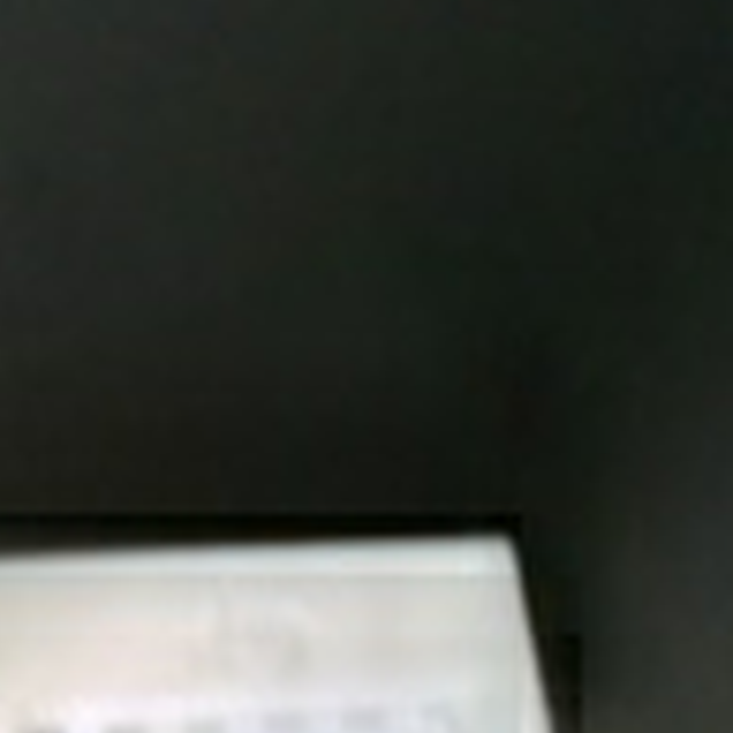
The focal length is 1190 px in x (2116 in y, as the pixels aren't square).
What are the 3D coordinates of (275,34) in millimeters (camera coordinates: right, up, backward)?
(-7, 14, -90)

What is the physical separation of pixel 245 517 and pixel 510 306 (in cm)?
2.3

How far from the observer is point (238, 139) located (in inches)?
3.59

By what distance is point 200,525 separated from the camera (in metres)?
0.097

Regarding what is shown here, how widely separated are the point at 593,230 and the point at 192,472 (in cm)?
3.3

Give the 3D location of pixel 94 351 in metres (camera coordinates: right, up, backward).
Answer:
(-0.022, 0.001, -0.094)

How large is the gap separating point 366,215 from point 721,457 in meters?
0.030

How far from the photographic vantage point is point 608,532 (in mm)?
97

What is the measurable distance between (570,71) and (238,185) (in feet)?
0.085

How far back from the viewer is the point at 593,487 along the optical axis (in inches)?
3.77

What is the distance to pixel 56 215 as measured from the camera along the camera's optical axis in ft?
0.303

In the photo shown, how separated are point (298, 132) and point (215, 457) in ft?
0.054

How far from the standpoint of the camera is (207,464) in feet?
0.314

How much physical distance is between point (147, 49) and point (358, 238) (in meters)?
0.018

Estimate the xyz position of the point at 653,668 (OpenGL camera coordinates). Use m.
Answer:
(0.024, -0.014, -0.099)

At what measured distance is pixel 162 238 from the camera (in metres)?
0.093

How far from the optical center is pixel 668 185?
9.2cm

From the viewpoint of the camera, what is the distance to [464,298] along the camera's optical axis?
9.3 centimetres
